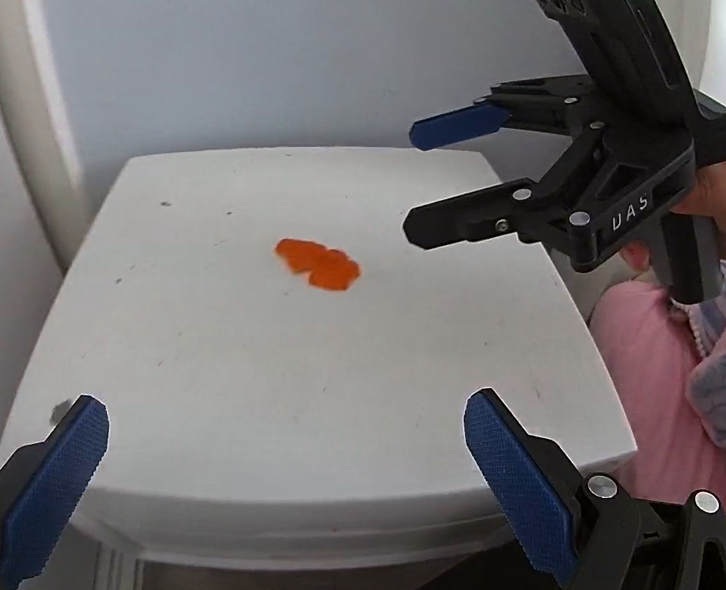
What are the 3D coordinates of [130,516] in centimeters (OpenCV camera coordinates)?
(-13.4, 13.7, 21.4)

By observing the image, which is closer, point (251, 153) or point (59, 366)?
point (59, 366)

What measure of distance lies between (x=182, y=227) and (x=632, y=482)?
42.2 cm

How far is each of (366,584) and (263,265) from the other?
0.59m

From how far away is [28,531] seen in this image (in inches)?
2.21

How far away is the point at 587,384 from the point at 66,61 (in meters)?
0.49

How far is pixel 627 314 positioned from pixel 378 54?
327mm

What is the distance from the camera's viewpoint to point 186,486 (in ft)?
0.62

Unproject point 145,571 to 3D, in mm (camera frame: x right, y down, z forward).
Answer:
(-334, 466, 555)

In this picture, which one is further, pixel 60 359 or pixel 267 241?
pixel 267 241

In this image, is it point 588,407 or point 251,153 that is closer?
point 588,407

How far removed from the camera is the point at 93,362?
0.23 m

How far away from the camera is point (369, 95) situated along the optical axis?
15.20 inches

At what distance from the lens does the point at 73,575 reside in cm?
37.4

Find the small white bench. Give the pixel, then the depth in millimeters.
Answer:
(289, 382), 239 millimeters

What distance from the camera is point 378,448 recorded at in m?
0.22

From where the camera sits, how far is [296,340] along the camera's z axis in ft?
0.85

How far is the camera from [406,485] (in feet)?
0.67
